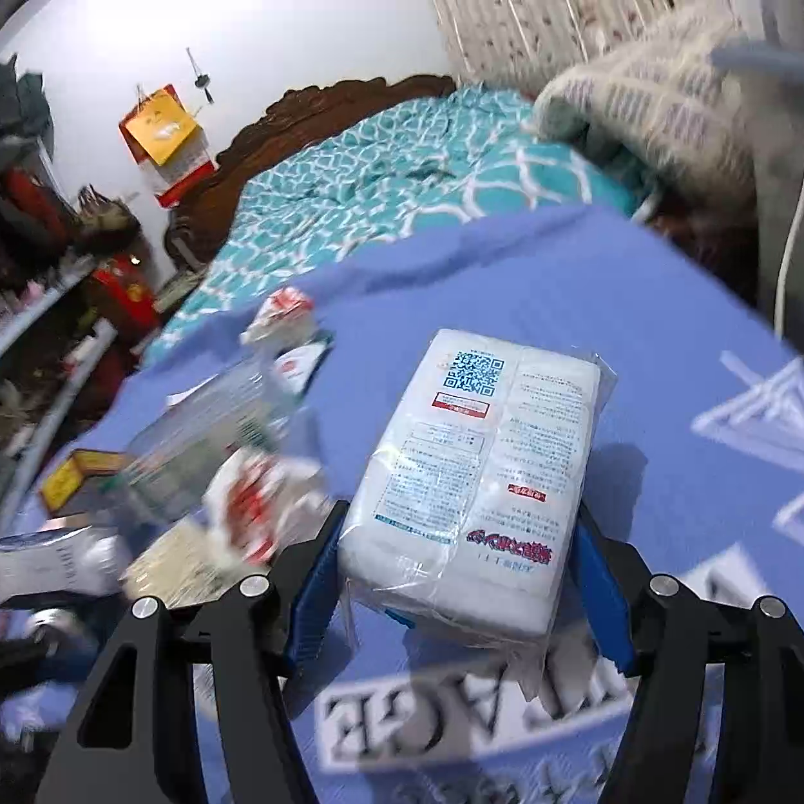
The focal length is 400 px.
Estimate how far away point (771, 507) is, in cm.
11.1
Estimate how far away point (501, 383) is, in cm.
12.0
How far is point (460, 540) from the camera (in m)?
0.10
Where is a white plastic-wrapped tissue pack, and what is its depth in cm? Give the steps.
Location: (484, 477)
Edges: (369, 463), (575, 511)
Size in the image = sqrt((575 - 369)^2 + (511 - 463)^2) = 212 px
Physical size: about 5.8 cm
Distance from the camera = focal length * physical size / size in the image = 400 * 5.8 / 212 = 10.9 cm
